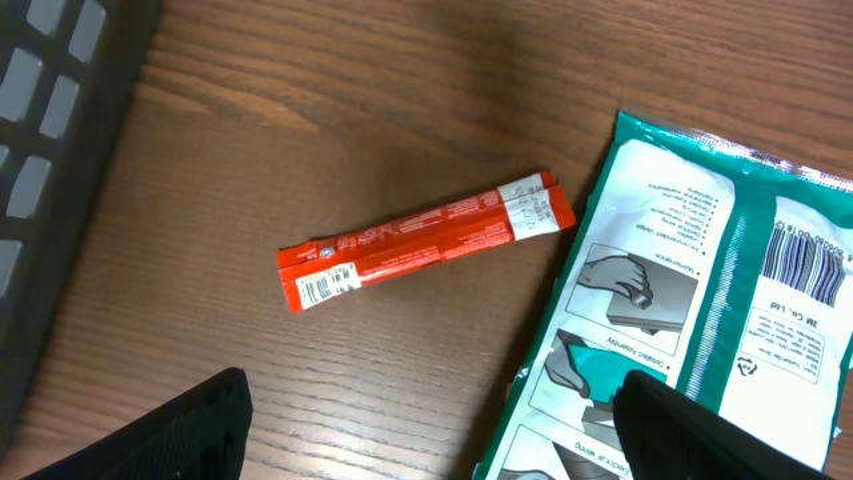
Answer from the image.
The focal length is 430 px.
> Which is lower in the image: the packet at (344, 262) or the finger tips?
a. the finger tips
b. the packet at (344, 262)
a.
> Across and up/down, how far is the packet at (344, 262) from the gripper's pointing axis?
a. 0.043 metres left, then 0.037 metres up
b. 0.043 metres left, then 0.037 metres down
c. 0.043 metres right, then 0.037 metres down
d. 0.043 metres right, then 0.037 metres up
b.
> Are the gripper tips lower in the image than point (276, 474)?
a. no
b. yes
a.
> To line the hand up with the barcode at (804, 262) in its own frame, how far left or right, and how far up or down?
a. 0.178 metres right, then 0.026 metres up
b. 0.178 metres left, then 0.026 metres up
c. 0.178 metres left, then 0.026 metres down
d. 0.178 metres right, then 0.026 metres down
d.
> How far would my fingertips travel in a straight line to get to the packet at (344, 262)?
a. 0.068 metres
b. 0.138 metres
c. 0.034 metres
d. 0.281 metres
b.
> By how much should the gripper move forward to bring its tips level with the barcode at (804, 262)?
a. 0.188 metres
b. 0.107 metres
b.
